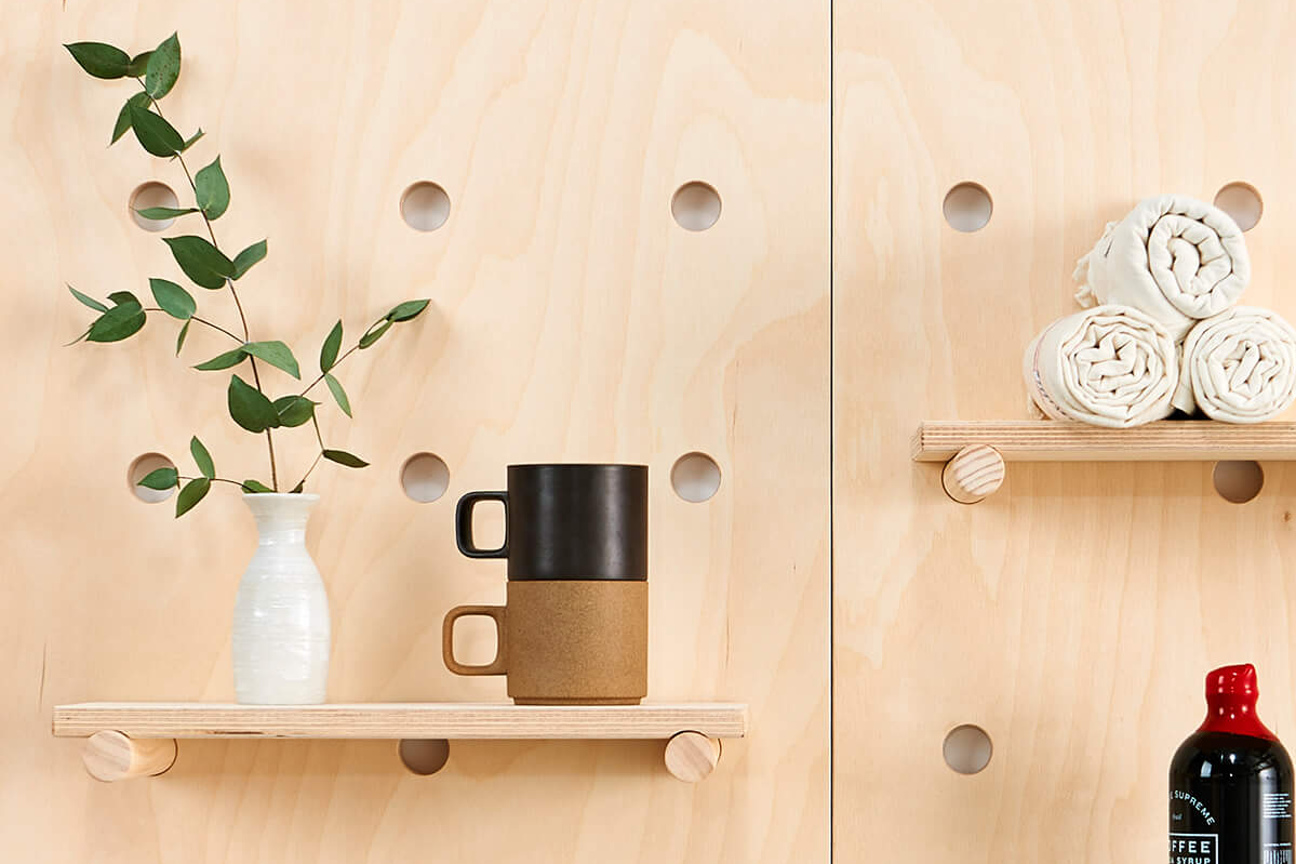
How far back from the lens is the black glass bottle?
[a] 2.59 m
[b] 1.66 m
b
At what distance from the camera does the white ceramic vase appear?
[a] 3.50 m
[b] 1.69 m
b
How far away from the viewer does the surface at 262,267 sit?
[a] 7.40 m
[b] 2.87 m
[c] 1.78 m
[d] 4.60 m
c
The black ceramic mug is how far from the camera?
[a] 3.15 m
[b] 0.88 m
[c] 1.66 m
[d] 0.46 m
c
